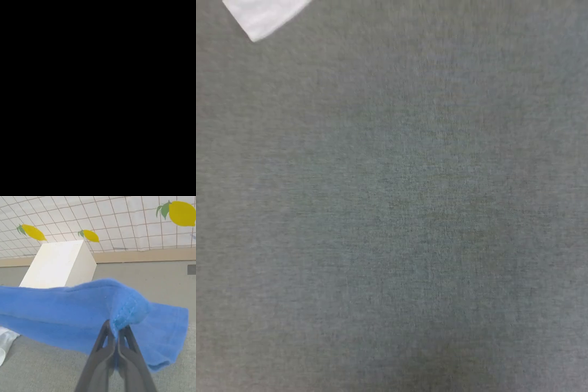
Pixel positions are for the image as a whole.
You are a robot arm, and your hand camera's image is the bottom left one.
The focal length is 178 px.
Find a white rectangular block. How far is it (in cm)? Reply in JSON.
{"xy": [58, 263], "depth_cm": 70.0}
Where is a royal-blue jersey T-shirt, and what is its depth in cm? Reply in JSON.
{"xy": [41, 309], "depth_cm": 15.8}
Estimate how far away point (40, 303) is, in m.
0.16
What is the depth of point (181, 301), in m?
0.61
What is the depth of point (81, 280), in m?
0.74
